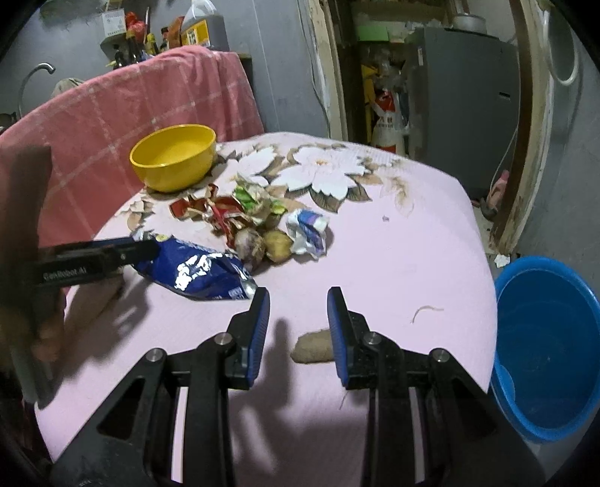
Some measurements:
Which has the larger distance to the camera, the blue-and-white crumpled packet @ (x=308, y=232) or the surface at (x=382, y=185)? The surface at (x=382, y=185).
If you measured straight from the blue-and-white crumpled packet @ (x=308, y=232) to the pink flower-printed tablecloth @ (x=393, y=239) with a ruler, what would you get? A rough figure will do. 7cm.
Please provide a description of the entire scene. A table covered with a pale pink, flower-printed cloth holds a yellow bowl, several crumpled wrappers and a few brownish, rounded objects, with the dark jaws of a gripper in the foreground. A pink checked cloth is draped behind the table, and a blue tub stands to its right. In the background, a doorway opens onto a cluttered area containing a large grey object.
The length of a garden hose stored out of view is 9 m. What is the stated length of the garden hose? 9 m
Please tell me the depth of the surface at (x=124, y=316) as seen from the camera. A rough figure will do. 15cm.
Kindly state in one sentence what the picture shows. The picture shows a gripper positioned over a cloth-covered table on which crumpled wrappers, brownish objects and a yellow bowl are placed.
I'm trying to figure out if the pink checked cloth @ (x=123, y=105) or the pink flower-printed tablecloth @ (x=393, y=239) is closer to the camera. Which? The pink flower-printed tablecloth.
